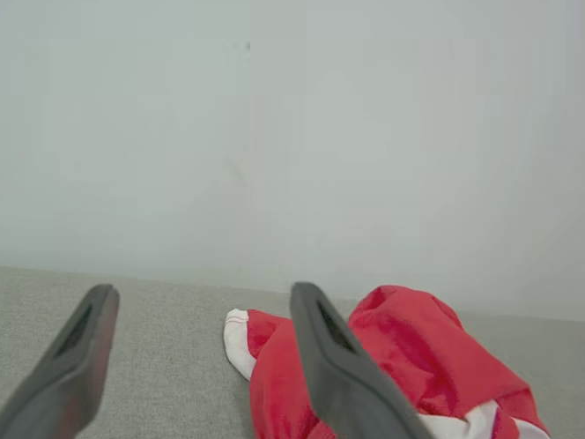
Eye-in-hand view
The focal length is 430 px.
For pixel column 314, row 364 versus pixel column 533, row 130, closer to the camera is pixel column 314, row 364.
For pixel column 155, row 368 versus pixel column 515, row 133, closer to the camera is pixel column 155, row 368.
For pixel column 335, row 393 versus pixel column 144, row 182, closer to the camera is pixel column 335, row 393.
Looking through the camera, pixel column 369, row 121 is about 0.66 metres away.
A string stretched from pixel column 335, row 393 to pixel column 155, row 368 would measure 0.26 metres.
